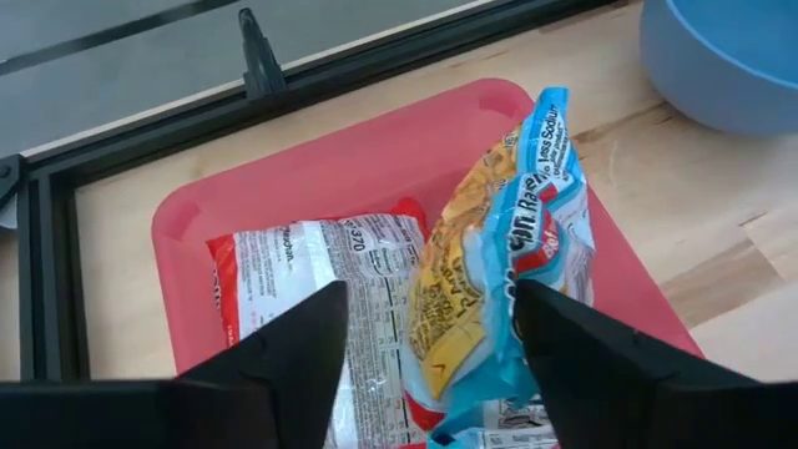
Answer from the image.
Measure how far the blue-and-yellow noodle packet near (x=505, y=267) is from the gripper's fingertips.
20 millimeters
